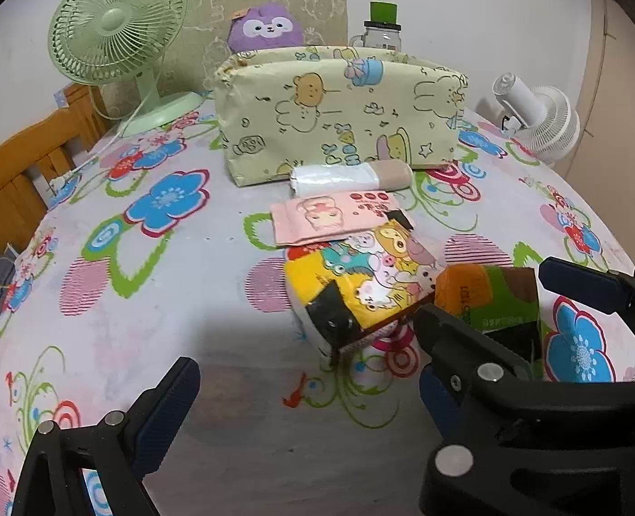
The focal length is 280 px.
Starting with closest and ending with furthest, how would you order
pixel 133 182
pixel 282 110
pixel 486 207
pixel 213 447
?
pixel 213 447
pixel 282 110
pixel 486 207
pixel 133 182

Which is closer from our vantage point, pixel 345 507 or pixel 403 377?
pixel 345 507

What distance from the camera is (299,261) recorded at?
13.1 centimetres

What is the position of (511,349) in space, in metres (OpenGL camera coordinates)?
(0.083, -0.036, -0.092)

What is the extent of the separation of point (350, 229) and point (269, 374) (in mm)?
98

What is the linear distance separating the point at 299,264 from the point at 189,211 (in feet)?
0.411

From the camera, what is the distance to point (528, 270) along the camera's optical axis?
102 mm

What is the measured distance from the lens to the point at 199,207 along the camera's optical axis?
0.205 metres

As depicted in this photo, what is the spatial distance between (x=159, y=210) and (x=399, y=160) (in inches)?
8.05

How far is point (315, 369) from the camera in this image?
0.123 m

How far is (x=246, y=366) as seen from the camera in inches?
4.85

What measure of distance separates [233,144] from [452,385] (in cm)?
19.6

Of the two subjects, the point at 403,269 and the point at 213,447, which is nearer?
the point at 213,447

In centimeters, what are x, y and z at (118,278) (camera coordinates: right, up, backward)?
(-14.1, -1.2, -15.9)

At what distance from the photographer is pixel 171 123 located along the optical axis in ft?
1.221

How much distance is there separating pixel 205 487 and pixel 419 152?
27.1 cm

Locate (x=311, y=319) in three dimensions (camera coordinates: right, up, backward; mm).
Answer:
(-2, -26, -115)

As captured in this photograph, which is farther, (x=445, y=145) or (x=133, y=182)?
(x=133, y=182)

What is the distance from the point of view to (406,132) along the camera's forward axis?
0.661 ft

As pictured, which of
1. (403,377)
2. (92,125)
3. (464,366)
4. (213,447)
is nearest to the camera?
(464,366)

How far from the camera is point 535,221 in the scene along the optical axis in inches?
7.86

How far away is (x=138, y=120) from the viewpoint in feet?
1.183

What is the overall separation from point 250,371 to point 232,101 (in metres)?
0.164
